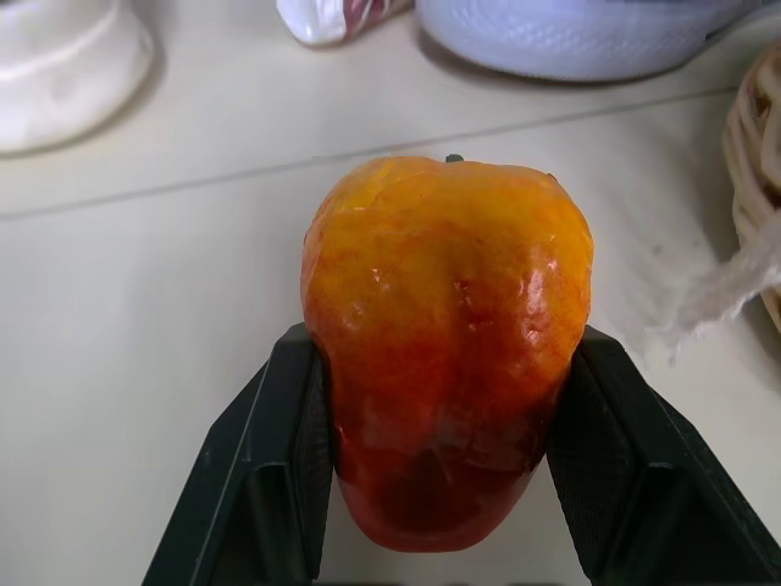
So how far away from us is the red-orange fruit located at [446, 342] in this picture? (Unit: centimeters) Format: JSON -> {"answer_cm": 6.9}
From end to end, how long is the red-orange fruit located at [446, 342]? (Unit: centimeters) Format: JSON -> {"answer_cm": 6.6}
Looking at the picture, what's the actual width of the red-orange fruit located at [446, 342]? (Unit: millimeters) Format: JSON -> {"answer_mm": 38}
